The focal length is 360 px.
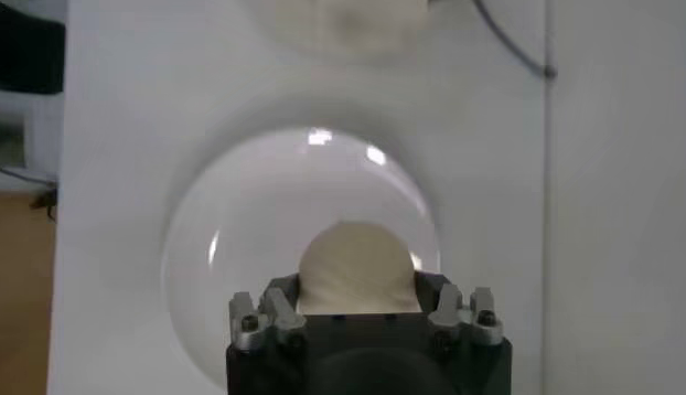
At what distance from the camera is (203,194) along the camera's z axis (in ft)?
1.304

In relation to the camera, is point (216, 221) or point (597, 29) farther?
point (597, 29)

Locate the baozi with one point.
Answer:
(355, 265)

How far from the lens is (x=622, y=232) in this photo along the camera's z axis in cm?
51.6

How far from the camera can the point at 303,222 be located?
1.418ft

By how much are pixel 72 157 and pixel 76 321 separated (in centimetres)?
17.6

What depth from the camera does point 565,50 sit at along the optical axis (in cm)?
51.4

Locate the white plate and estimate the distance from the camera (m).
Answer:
(231,259), 0.414 m

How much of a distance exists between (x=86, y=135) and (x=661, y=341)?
806 mm

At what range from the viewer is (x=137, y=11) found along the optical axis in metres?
0.413

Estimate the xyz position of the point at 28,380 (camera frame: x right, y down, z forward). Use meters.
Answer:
(-0.881, 0.511, 1.014)

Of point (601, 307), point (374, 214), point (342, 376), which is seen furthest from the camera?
point (601, 307)

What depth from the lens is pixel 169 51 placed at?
0.417m

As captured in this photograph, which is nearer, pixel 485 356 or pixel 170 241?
pixel 485 356

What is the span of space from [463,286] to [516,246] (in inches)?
3.69

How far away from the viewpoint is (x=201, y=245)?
15.84 inches

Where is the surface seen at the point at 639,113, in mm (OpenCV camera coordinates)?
(440, -125, 529)

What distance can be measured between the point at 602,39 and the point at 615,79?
6.3 centimetres

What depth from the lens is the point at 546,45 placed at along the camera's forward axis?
0.509 m
